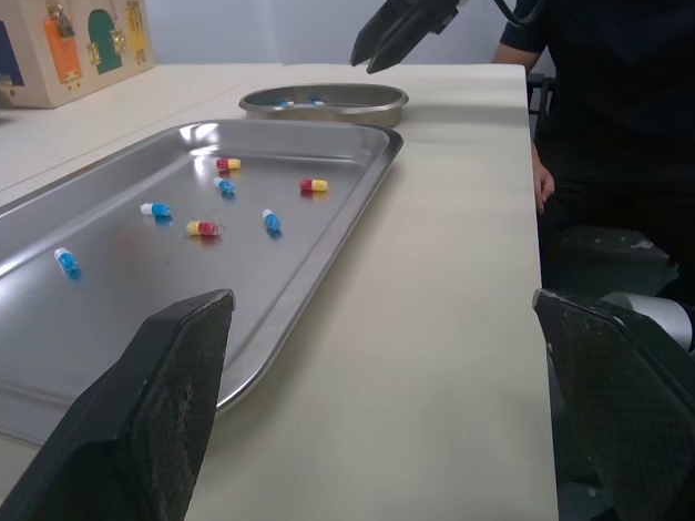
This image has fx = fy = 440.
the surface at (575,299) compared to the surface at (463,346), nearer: surface at (575,299)
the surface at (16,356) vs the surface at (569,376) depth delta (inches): 3.7
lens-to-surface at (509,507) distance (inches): 4.7
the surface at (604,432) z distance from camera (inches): 2.9
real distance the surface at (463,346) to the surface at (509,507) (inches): 2.6
